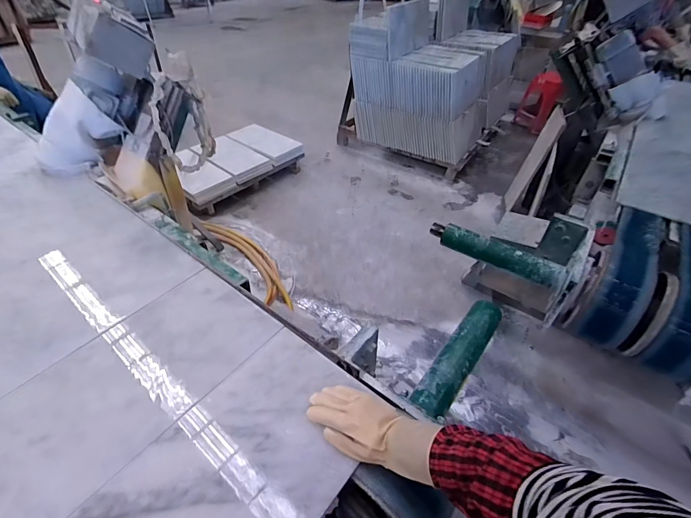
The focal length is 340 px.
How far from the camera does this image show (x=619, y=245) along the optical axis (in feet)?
3.868

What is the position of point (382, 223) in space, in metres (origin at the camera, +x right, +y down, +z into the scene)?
(0.263, -0.256, 2.469)

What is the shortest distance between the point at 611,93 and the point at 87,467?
2.799 m

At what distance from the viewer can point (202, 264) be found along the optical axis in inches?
37.23

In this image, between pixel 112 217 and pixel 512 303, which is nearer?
pixel 112 217

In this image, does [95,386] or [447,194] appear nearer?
[95,386]

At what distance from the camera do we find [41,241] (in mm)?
1042

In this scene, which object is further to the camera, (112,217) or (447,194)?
(447,194)

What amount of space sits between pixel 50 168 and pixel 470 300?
6.515ft

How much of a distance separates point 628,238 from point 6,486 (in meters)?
1.651

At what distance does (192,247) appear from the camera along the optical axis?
100.6cm

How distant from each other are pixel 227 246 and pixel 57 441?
1607 millimetres

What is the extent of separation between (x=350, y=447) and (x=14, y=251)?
1.130 meters

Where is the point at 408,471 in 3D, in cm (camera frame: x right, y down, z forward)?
(9.1, 30.9, 50.2)

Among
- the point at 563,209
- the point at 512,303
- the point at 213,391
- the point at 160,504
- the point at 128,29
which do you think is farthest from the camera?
the point at 563,209

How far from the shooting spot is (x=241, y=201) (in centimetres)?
248.9

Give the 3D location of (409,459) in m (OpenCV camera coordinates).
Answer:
(0.094, 0.294, 0.507)

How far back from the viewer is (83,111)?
48.26 inches

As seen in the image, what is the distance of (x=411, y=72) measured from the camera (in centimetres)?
238.2

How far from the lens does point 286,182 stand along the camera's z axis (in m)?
2.744

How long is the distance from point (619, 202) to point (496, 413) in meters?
0.967

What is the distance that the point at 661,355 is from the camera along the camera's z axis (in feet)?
3.206

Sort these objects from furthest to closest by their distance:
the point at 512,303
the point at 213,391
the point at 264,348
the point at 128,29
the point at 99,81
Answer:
the point at 512,303 → the point at 99,81 → the point at 128,29 → the point at 264,348 → the point at 213,391
